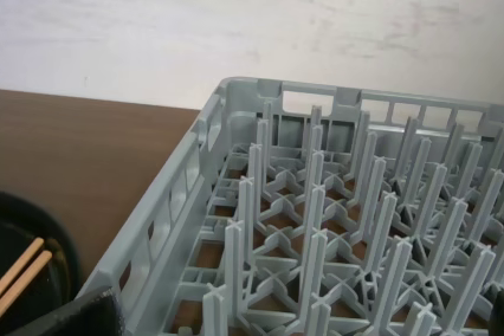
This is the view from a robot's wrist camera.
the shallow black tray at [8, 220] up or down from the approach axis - Down
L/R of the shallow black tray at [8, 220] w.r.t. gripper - Left
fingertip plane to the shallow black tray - 223 millimetres
